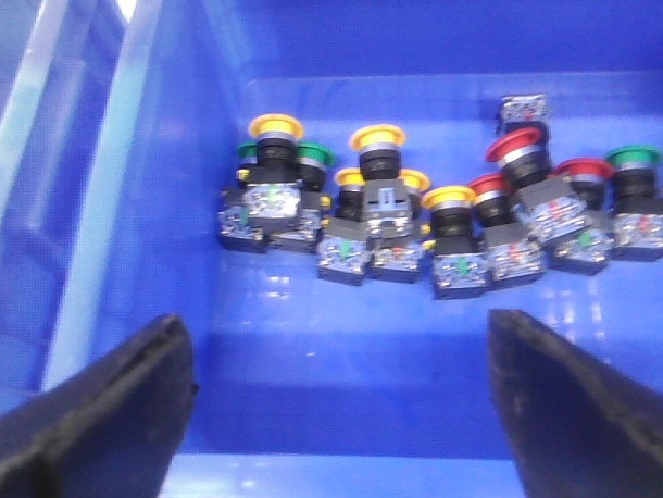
Operator: If you measured from the camera, would the point at 397,397 or the point at 628,135 be closer?
Robot: point at 397,397
Operator: how far between the point at 578,327 and the point at 512,314
(Unit: meters) Number only.
Robot: 0.296
Operator: distance from the point at 201,372 to the point at 628,135 (meters)? Number only.
Robot: 0.365
Operator: How far do you reckon the point at 397,397 is from the point at 650,206 (meters)? Number only.
Robot: 0.214
